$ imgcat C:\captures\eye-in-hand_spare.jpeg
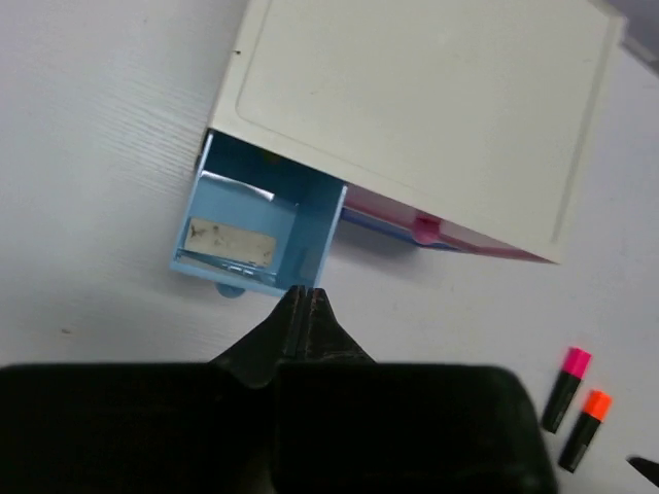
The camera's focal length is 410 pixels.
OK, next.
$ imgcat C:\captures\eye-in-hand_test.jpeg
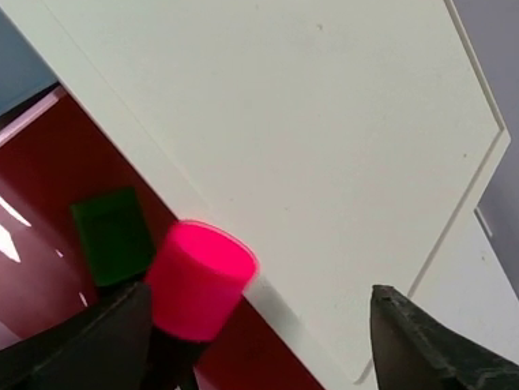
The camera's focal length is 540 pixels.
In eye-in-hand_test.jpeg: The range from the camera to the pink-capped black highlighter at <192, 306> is 14.6 cm.
